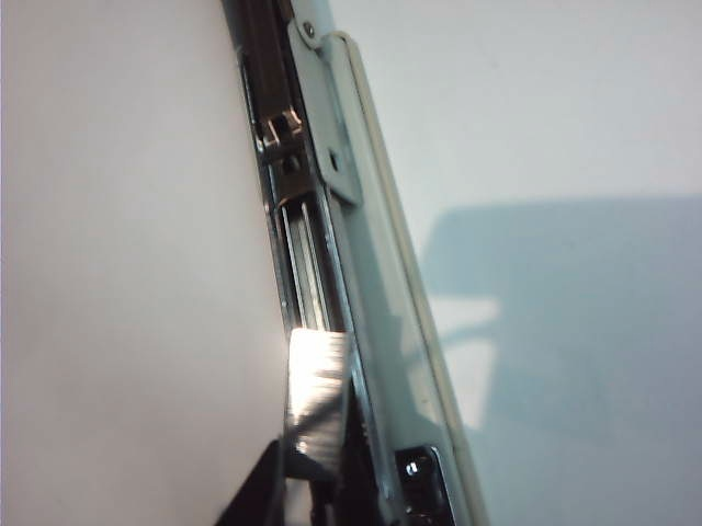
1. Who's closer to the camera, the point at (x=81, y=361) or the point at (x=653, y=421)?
That would be the point at (x=653, y=421).
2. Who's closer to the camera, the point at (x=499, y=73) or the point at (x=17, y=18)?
That would be the point at (x=499, y=73).
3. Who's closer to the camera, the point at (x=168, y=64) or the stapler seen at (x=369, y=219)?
That would be the stapler seen at (x=369, y=219).
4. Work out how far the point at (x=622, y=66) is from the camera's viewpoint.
Looks like 12.5 cm.
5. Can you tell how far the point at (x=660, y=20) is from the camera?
Somewhere near 12.3 cm.
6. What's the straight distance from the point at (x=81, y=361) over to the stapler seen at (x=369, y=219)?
approx 12.4 cm
